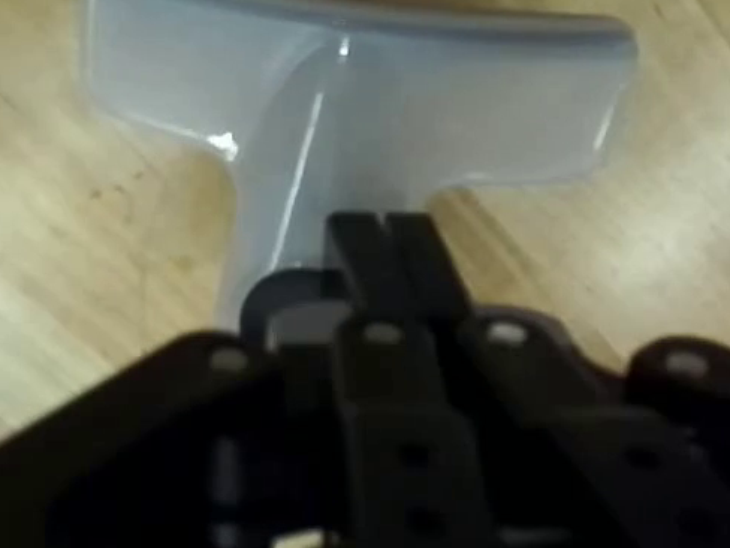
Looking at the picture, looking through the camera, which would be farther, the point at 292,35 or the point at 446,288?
the point at 292,35

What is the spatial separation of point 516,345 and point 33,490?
5.9cm

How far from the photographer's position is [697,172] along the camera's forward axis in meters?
0.228

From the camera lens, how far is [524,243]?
230 mm

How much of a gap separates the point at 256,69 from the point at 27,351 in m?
0.083

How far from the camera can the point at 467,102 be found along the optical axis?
182mm

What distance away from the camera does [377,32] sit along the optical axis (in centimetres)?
17.5

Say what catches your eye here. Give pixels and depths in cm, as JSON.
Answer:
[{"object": "white clip", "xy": [428, 96], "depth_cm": 18.0}]

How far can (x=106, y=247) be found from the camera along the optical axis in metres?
0.211

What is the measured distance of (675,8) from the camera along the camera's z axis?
0.207 meters

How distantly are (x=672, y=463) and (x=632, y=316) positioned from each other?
5.69 inches

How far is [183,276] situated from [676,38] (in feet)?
0.339

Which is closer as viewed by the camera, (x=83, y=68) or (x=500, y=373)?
(x=500, y=373)

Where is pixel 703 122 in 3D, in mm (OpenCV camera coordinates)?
(64, -30, 222)

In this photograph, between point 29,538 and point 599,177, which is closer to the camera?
point 29,538

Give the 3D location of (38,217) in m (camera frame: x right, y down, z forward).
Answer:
(-0.063, -0.011, 0.204)

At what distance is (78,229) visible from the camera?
8.16 inches

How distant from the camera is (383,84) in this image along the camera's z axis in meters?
0.177
